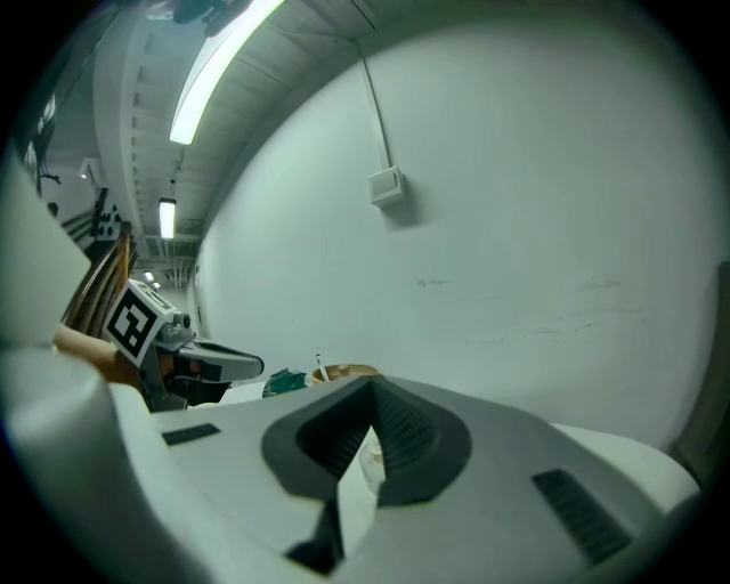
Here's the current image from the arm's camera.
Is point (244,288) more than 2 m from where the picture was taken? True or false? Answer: false
